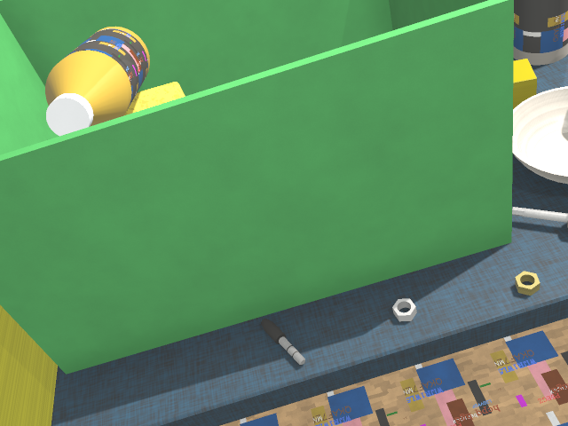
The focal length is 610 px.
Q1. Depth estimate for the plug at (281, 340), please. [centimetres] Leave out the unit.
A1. 49.0

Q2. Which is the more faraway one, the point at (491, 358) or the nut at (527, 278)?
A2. point at (491, 358)

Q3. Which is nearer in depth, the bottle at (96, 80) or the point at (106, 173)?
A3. point at (106, 173)

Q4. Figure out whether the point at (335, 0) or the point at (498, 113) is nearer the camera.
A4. point at (498, 113)

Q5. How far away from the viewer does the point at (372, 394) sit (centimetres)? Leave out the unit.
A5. 142.0

